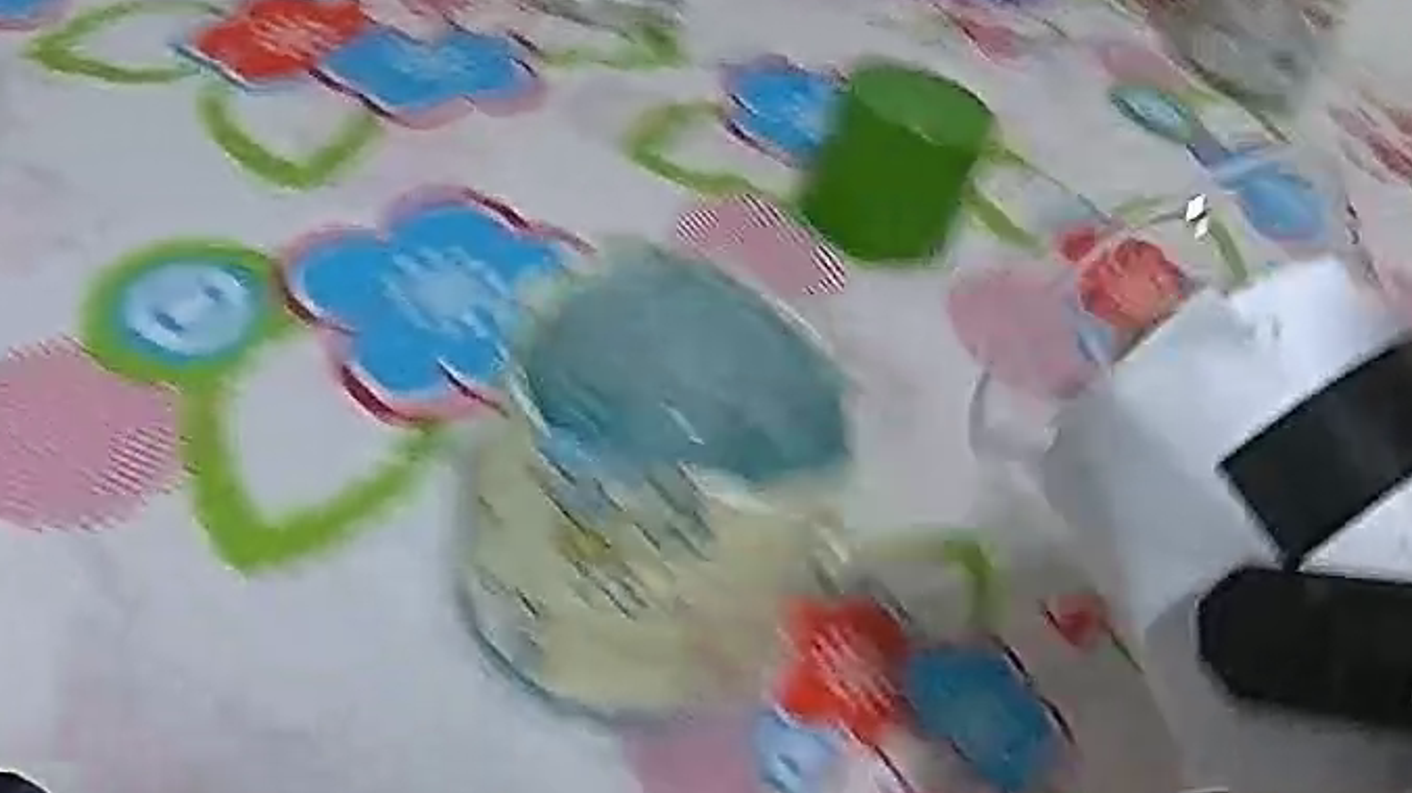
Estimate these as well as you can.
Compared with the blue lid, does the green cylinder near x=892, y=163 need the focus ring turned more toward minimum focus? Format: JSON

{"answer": "no"}

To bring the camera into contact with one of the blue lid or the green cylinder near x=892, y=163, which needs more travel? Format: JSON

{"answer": "the green cylinder"}

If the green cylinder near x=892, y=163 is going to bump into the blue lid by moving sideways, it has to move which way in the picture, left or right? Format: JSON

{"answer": "left"}

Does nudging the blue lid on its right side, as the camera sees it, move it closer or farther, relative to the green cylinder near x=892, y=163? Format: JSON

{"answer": "farther"}

